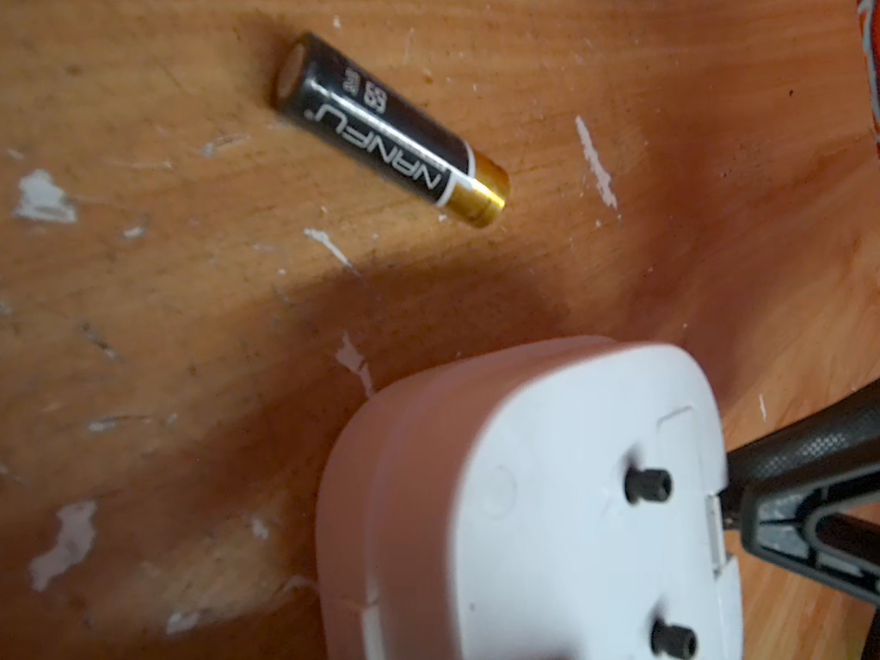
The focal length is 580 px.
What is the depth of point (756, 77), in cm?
26.8
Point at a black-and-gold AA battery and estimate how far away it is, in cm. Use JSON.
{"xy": [330, 95], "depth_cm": 9.8}
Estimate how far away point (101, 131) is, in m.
0.085
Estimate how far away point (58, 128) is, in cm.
8.1
